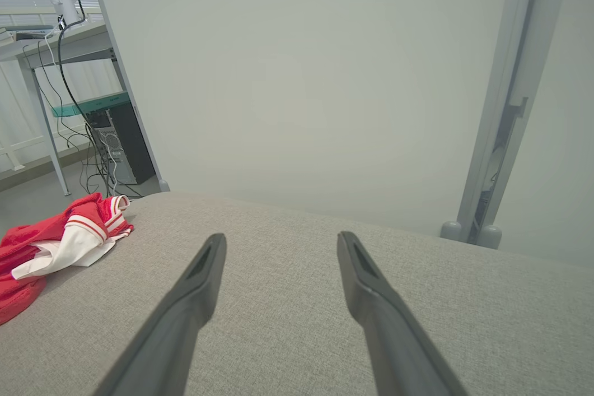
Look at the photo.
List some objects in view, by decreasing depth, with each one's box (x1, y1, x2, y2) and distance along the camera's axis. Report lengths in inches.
- black computer tower: [86, 102, 156, 184], 63.1 in
- green box: [52, 91, 130, 118], 58.3 in

